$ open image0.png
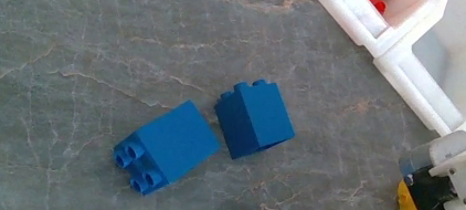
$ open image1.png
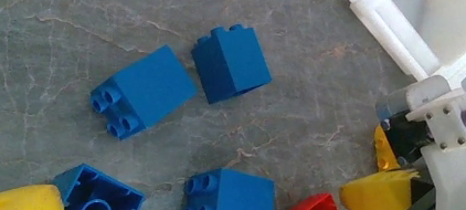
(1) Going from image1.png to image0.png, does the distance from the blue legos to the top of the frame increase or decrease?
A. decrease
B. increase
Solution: B.
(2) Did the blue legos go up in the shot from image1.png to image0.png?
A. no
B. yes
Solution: A.
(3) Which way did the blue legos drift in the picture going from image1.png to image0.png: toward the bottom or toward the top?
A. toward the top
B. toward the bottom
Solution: B.
